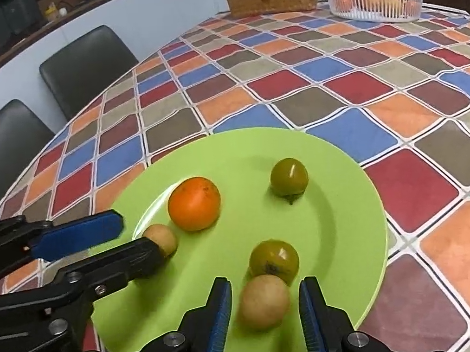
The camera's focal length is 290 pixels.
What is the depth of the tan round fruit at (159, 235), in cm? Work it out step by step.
True span ≈ 2.6 cm
Edge pixels: (149, 225), (175, 250)
Apparent span = √((175 − 149)² + (250 − 225)²) = 36 px
Depth = focal length × true span / apparent span = 290 × 2.6 / 36 = 20.9 cm
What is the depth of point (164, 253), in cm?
19.0
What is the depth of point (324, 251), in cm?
17.9
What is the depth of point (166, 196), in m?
0.239
